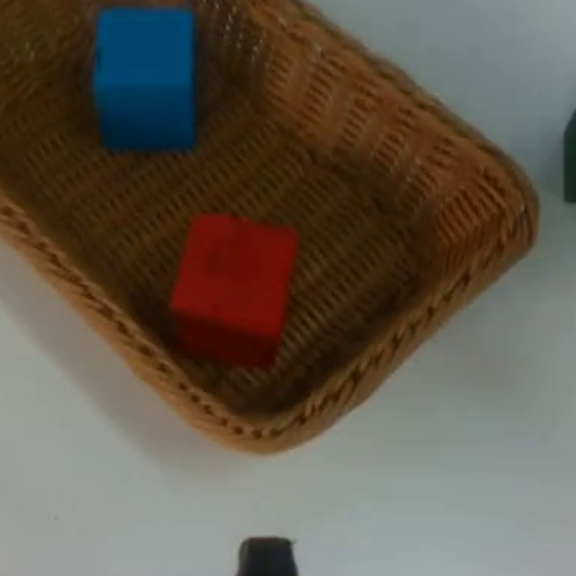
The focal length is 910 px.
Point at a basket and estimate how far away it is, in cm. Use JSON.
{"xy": [473, 169], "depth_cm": 42.9}
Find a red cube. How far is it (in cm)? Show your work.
Position in the image: (234, 288)
Opposite edges: (216, 362), (248, 218)
Apparent size = √((248 - 216)² + (362 - 218)²) = 148 px
True size ≈ 7.0 cm
Depth = focal length × true size / apparent size = 910 × 7.0 / 148 = 43.0 cm
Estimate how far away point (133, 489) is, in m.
0.426
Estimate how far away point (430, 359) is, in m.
0.454
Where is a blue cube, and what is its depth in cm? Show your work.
Position in the image: (145, 75)
Opposite edges: (144, 8), (144, 150)
Apparent size = 150 - 8 = 142 px
True size ≈ 7.0 cm
Depth = focal length × true size / apparent size = 910 × 7.0 / 142 = 44.9 cm
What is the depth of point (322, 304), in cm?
45.4
